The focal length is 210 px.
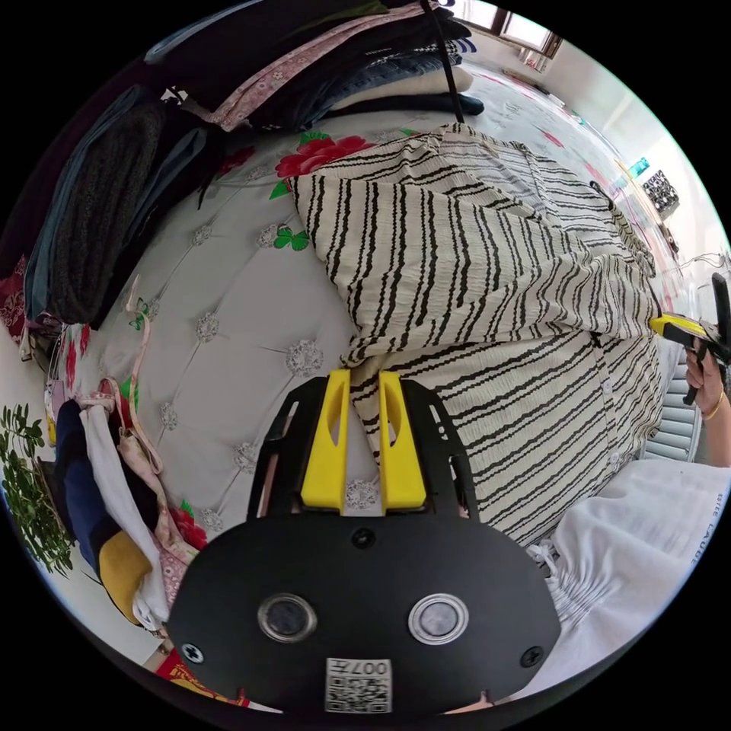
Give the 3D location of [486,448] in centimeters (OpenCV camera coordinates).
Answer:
(10.7, 7.0, 17.1)

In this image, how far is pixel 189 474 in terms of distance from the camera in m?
0.18

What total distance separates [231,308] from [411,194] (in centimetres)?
21.0

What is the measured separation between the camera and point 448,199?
16.5cm

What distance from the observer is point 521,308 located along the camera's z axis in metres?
0.16

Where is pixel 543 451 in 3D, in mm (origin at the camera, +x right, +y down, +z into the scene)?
(182, 84, 169)

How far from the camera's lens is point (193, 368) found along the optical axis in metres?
0.18

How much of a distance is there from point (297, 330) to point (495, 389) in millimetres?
184

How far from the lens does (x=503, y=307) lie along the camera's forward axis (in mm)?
164

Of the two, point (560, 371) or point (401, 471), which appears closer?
point (401, 471)

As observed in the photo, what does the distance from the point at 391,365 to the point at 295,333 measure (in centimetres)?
8.8

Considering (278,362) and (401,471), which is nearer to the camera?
(401,471)

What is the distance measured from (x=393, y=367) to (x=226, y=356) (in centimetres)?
15.8

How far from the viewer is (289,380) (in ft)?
0.59

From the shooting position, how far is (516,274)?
0.16m

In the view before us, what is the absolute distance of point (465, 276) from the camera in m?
0.17

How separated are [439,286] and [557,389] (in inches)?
6.44

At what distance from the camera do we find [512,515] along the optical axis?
16.3 centimetres

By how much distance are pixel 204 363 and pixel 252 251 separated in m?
0.13

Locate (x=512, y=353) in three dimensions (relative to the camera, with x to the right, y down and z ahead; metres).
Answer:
(0.133, -0.017, 0.171)
